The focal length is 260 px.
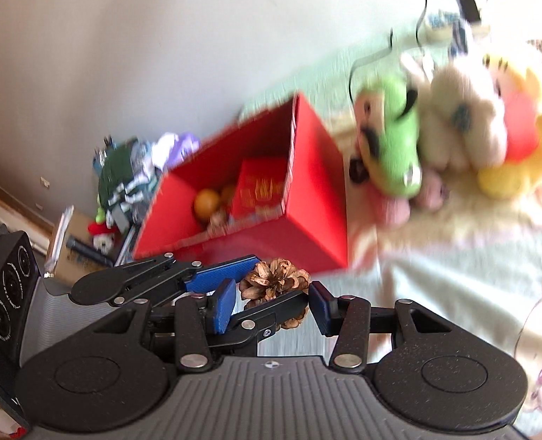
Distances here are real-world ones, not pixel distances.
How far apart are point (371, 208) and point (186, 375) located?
0.304 m

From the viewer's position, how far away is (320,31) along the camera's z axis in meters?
0.544

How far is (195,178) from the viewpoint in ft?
1.584

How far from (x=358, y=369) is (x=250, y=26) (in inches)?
29.40

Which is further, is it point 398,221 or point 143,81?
point 143,81

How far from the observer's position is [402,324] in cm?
7.0

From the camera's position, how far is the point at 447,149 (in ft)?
0.788

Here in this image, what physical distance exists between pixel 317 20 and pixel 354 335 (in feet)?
2.337

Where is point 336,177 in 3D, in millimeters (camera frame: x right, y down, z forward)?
(87, -57, 340)

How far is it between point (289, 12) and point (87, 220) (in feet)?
4.149

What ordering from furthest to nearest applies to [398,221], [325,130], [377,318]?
[325,130] > [398,221] > [377,318]

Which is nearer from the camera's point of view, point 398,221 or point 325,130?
point 398,221

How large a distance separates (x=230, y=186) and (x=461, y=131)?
38.1cm

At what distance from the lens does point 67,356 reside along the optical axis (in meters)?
0.044

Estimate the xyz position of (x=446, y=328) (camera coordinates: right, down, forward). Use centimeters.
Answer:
(5.5, 3.4, 6.3)

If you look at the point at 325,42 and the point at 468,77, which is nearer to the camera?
the point at 468,77

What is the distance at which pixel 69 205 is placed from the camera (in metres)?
1.489

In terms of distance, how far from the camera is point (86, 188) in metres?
1.288

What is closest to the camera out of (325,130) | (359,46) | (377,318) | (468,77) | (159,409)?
(159,409)

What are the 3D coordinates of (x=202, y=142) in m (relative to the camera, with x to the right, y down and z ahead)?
(-0.259, -0.292, 0.932)

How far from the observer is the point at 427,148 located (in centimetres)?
25.0

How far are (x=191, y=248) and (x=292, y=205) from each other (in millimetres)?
135

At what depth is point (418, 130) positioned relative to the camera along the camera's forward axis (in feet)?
0.762
